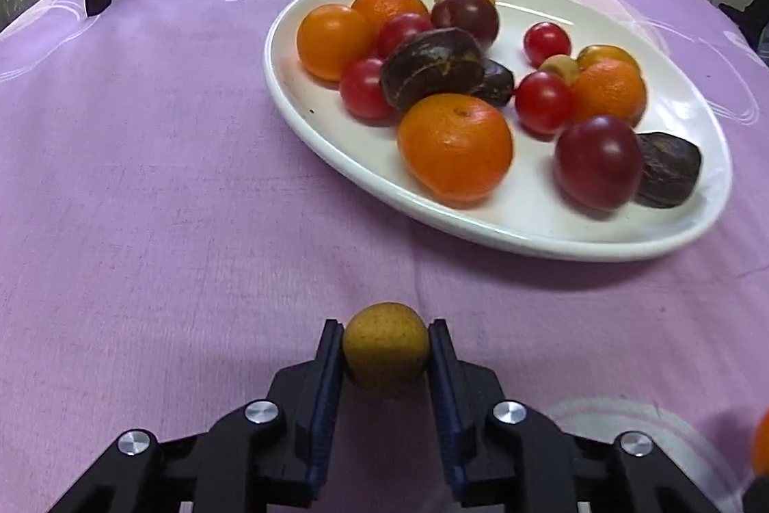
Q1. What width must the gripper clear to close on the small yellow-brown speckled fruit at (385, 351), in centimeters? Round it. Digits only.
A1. 2

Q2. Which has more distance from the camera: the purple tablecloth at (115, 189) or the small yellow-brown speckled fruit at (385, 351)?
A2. purple tablecloth

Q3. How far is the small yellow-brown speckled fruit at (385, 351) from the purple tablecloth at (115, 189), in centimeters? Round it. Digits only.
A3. 14

